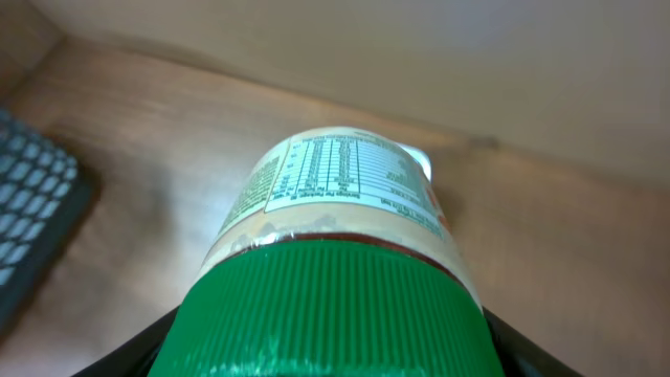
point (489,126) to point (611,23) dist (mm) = 187
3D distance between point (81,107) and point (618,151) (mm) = 862
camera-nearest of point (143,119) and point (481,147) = point (481,147)
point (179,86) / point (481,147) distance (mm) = 529
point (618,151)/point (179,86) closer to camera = point (618,151)
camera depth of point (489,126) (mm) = 443
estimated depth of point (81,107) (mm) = 650
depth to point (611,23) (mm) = 263
